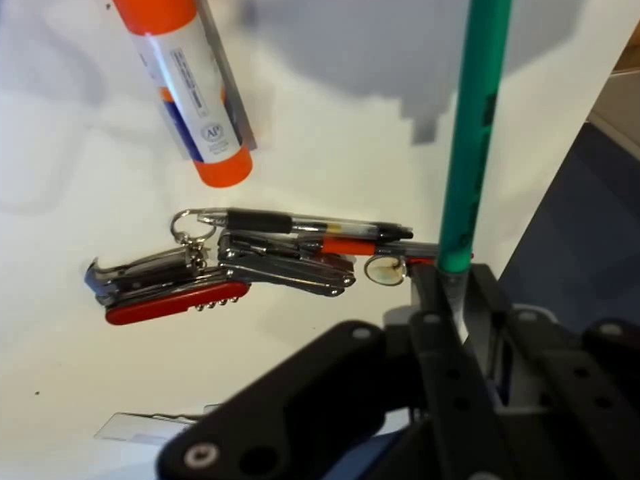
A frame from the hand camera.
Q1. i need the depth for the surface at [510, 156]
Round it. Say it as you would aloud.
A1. Twelve inches.

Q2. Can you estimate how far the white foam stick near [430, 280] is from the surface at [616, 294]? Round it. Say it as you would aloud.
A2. No white foam stick in view.

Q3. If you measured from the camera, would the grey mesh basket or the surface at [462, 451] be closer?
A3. No grey mesh basket visible.

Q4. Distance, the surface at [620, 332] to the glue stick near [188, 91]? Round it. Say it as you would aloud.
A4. Seven inches.

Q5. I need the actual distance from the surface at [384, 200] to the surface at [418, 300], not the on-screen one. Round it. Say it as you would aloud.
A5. Seven inches.

